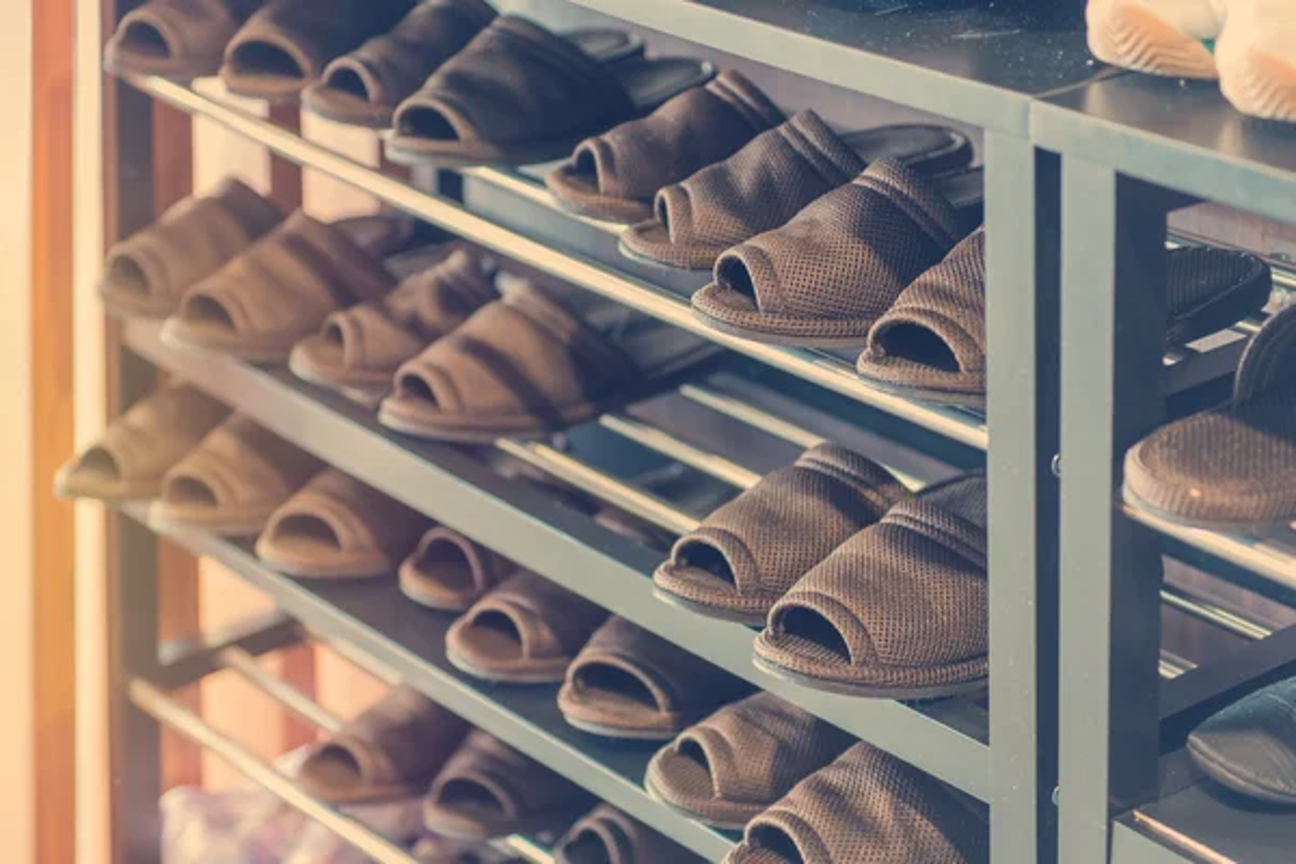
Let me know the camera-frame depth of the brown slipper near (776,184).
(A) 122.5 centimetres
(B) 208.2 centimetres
(B)
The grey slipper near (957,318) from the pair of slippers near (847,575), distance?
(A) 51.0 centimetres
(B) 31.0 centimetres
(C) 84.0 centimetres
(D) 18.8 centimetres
(D)
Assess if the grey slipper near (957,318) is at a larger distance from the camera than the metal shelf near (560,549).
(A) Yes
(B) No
(B)
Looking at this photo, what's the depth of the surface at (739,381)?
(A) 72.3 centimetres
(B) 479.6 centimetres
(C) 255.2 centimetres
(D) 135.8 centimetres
(C)
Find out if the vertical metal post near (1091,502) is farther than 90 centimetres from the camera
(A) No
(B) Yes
(B)
